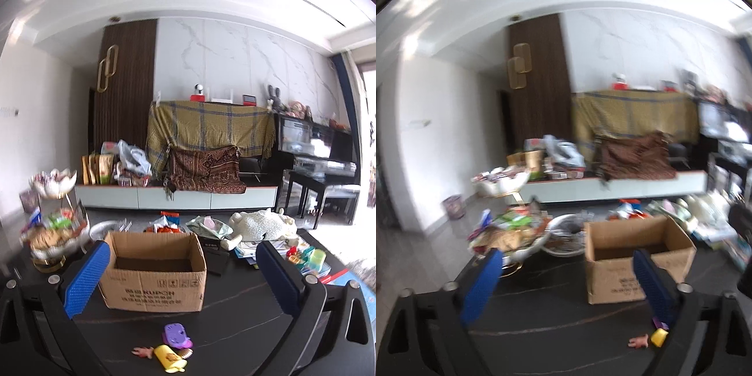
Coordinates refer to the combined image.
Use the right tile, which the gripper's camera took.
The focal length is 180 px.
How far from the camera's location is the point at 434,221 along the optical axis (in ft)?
6.048

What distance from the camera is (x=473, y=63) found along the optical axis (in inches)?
88.55

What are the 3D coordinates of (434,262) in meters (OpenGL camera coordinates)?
(-1.199, -0.652, -1.219)

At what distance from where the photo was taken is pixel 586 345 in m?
0.258

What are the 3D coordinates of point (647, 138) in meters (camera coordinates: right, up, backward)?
(0.791, 0.487, -1.527)

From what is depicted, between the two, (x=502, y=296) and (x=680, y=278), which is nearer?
(x=680, y=278)

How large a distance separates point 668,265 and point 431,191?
246.6 centimetres

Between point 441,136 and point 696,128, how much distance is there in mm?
3096

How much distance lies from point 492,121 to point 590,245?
3.719 meters

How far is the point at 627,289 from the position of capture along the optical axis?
0.331 metres

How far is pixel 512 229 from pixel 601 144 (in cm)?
133.0

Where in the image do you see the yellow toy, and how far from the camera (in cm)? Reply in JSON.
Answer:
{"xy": [659, 337], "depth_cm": 21.5}

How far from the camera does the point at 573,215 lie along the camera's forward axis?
2.215 feet

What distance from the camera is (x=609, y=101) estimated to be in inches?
58.99

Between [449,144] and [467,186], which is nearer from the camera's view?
[449,144]

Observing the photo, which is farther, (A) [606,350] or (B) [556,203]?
(B) [556,203]

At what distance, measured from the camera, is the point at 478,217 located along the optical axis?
2.054 m

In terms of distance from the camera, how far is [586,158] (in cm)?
168.0
